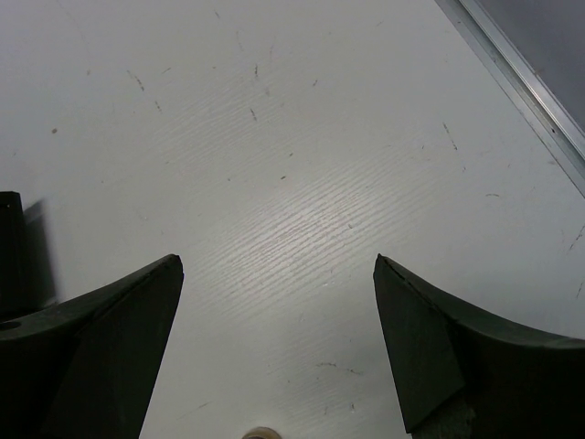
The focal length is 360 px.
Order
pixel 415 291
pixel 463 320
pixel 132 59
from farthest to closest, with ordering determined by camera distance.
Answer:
pixel 132 59, pixel 415 291, pixel 463 320

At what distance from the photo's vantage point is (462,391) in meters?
0.073

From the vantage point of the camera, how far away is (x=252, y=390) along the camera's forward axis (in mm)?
299

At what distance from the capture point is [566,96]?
28.6cm

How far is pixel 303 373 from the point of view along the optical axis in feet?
0.953

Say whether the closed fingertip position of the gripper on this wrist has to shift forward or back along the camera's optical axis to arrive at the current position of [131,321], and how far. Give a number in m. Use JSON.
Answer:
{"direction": "back", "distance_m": 0.046}

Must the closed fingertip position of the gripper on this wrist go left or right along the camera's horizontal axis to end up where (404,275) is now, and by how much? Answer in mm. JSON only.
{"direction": "right", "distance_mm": 43}

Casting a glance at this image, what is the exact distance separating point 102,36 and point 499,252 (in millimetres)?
444

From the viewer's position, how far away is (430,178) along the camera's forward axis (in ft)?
0.945

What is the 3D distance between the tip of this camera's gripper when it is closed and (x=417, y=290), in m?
0.062

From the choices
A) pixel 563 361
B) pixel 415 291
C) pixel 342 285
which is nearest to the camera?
pixel 563 361

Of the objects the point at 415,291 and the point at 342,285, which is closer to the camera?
the point at 415,291

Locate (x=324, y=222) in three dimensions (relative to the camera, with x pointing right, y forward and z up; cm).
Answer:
(2.6, 30.4, 0.2)

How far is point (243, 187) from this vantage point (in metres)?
0.325

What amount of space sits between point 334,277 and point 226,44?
0.248 m

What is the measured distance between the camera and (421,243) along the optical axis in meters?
0.283

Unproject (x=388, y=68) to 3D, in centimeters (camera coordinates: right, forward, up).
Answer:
(8.3, 30.9, 13.6)

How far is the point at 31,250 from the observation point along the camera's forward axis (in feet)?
1.217

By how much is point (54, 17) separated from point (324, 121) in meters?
0.346

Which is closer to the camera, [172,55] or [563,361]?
[563,361]

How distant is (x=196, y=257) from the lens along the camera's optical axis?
327 mm

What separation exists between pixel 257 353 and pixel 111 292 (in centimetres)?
22.2

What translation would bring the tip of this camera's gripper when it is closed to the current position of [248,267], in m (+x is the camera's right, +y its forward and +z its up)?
(-0.033, 0.164, -0.021)

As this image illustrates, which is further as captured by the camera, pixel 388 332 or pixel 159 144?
pixel 159 144

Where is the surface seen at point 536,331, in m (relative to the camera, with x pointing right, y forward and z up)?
(0.053, 0.076, -0.023)

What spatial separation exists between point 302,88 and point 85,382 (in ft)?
0.974

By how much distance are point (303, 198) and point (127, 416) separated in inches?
9.04
